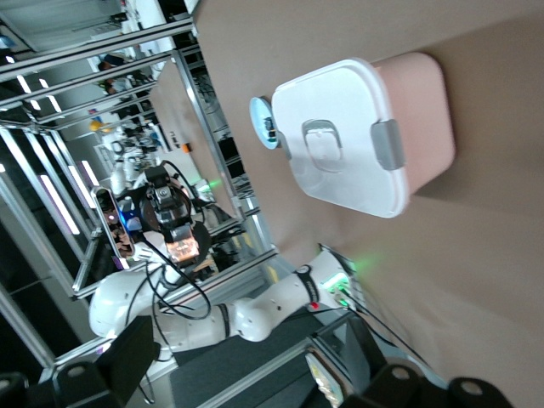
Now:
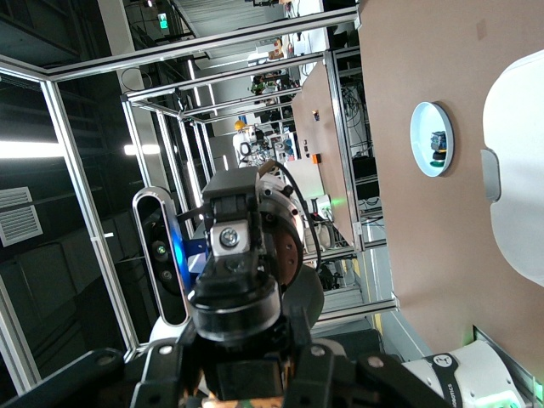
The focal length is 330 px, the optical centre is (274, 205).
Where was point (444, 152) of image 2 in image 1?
[274, 131]
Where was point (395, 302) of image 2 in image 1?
[276, 250]
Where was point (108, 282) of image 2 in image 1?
[5, 310]
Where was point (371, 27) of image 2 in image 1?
[206, 38]
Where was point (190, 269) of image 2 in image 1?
[128, 228]
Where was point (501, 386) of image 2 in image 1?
[335, 271]
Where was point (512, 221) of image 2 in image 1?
[298, 168]
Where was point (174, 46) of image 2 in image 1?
[21, 64]
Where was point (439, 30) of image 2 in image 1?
[252, 47]
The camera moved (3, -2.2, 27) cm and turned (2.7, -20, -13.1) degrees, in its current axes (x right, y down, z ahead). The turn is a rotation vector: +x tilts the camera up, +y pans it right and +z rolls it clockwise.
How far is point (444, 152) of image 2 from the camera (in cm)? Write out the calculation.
Match in image 1: (274, 131)
Lens distortion: small
Without the rotation = (274, 131) rotated by (-2.7, 20, 13.1) degrees = (409, 158)
Shift in x = 409 - 444 = -35 px
Pixels from centre = 409 - 274 = 135 px
Depth = (focal length * move right - pixels from centre * move ahead) / shift = (330 * 3 - 135 * 27) / (-35) = (990 - 3645) / (-35) = -2655 / (-35) = 75.9 cm
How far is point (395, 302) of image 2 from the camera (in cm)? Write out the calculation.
Match in image 1: (276, 250)
Lens distortion: small
Without the rotation = (276, 250) rotated by (-2.7, 20, 13.1) degrees = (383, 282)
Shift in y = 282 - 302 = -20 px
Pixels from centre = 282 - 205 = 77 px
Depth = (focal length * move down - pixels from centre * move ahead) / shift = (330 * (-2.2) - 77 * 27) / (-20) = (-726 - 2079) / (-20) = -2805 / (-20) = 140.2 cm
